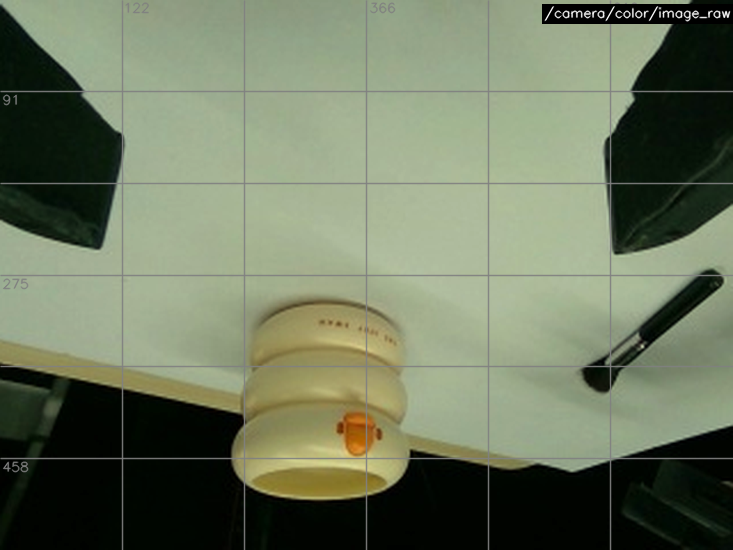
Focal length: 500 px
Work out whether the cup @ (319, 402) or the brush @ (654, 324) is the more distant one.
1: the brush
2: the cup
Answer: 1: the brush
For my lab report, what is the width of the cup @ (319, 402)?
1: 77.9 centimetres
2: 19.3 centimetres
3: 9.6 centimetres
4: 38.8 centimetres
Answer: 3: 9.6 centimetres
